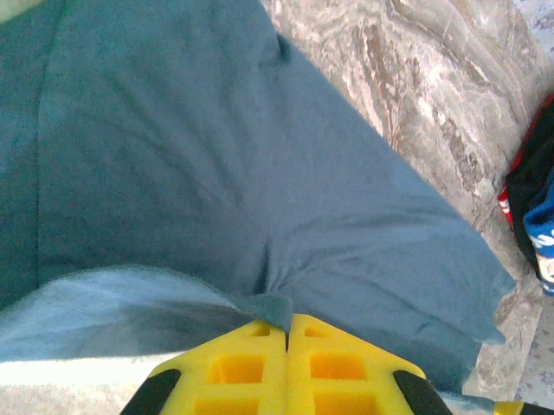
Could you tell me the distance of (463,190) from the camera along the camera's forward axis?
0.440 metres

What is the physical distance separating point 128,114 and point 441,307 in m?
0.435

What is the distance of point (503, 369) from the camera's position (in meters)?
0.601

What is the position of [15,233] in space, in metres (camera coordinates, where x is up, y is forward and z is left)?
(-0.014, 0.194, 0.154)

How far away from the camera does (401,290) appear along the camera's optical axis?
1.306ft

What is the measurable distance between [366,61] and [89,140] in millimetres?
245

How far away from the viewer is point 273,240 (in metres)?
0.290

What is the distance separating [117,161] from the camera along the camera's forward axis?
21.6 cm

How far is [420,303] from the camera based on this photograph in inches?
16.66

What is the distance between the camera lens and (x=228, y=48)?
9.60 inches

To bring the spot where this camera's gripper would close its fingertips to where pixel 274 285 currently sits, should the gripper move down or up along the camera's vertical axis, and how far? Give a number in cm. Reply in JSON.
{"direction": "down", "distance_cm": 3.3}

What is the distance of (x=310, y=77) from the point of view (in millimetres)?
285

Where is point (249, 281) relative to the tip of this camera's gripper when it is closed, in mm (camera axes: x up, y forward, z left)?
(-26, 190, 28)

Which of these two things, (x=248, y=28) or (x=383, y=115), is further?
(x=383, y=115)

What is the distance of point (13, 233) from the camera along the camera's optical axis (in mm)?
193

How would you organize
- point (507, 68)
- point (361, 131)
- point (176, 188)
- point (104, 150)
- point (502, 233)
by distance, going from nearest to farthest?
point (104, 150) → point (176, 188) → point (361, 131) → point (507, 68) → point (502, 233)

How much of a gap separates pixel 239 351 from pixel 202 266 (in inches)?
7.66

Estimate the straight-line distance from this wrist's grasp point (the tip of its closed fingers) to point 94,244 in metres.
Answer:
0.173

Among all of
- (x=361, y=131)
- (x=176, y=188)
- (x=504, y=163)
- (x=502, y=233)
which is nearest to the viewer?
(x=176, y=188)

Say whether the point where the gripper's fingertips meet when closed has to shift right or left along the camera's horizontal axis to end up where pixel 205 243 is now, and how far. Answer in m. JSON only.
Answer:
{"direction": "left", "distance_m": 0.059}

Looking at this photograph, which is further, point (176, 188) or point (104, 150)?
point (176, 188)

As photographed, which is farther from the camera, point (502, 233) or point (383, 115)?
point (502, 233)

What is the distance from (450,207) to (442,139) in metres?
0.089

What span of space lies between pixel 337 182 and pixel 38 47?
0.239m

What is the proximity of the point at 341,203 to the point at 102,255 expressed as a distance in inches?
8.17

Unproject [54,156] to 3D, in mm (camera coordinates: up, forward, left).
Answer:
(30, 198, 134)

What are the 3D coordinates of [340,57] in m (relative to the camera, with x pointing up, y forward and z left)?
(0.133, 0.299, -0.053)
